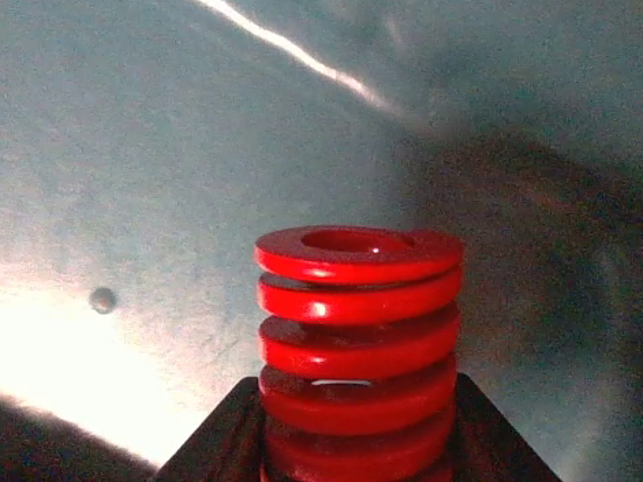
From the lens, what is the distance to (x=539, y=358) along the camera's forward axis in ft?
0.373

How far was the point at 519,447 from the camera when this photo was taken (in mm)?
65

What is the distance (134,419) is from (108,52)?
79 mm

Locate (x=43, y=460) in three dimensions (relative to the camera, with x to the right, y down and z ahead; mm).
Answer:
(-62, 49, 124)

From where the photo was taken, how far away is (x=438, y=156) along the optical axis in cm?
10.7

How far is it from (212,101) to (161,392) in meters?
0.064

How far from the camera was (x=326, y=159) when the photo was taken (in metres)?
0.109

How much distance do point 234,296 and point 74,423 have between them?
0.153ft

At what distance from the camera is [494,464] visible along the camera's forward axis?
0.203 ft

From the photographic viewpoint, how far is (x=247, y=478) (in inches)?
3.01

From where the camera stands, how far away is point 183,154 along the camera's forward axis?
0.363 ft

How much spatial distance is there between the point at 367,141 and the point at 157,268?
52 millimetres

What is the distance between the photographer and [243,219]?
0.368 feet

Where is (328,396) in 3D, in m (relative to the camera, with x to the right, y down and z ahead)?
(0.001, 0.021, 0.073)

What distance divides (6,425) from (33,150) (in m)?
0.061

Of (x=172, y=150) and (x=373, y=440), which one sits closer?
(x=373, y=440)

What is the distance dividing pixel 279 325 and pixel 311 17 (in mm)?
55

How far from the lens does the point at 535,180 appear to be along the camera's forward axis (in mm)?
102

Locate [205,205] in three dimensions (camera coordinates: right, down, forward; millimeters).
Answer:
(-24, -7, 112)

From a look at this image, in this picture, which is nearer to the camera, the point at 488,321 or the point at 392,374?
the point at 392,374
